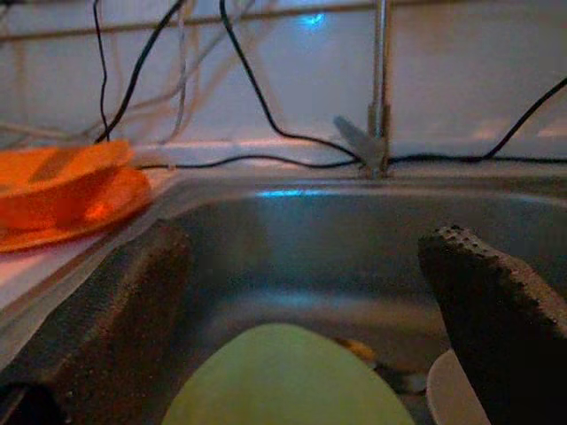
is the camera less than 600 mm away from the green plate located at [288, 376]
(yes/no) Yes
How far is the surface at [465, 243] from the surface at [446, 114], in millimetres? It comes to 439 mm.
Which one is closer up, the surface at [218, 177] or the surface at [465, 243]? The surface at [465, 243], by the look of it.
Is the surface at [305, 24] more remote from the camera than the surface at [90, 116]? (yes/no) No
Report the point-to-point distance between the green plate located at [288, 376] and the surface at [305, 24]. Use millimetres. I get 406 mm.
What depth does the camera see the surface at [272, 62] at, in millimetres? Roughly 457 mm from the viewpoint.
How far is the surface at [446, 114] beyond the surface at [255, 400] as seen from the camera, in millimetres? By about 118 mm.
